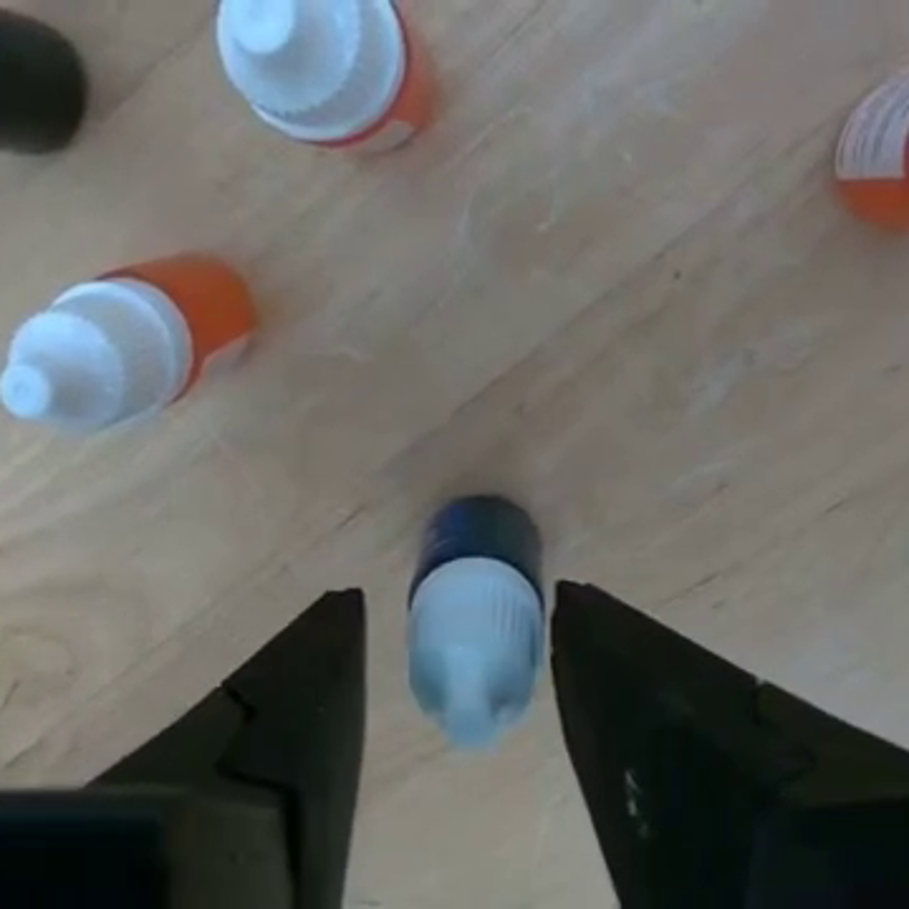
Please work out how wide the small orange bottle at x=147, y=329 is.

1.8 centimetres

